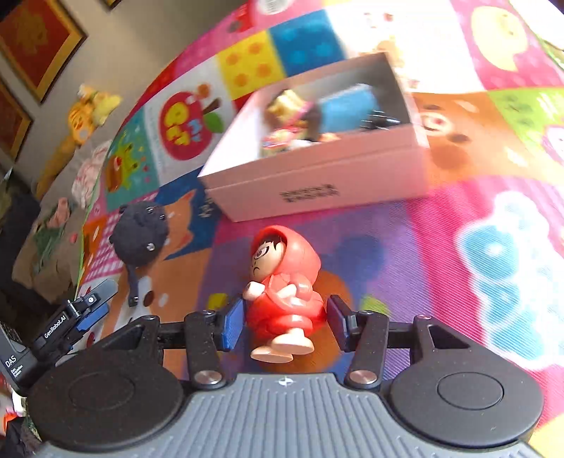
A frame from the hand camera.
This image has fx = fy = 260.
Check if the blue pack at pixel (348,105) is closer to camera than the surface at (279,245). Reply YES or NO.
NO.
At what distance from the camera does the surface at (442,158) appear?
0.204 metres.
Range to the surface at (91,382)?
0.045 metres.
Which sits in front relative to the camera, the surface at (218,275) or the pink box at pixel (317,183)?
The pink box at pixel (317,183).
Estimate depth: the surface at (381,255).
0.182 metres.
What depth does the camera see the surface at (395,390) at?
0.051 metres.
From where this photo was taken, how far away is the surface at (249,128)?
0.316 metres.
